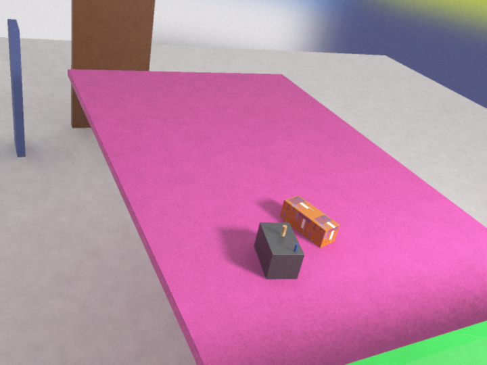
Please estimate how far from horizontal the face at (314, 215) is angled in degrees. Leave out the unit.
0
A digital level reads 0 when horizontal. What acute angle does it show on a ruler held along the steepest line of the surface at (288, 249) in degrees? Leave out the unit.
0
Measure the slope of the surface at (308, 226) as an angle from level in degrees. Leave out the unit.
90
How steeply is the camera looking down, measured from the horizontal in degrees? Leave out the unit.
30
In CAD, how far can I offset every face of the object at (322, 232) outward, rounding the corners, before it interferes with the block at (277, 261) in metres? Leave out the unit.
0.09
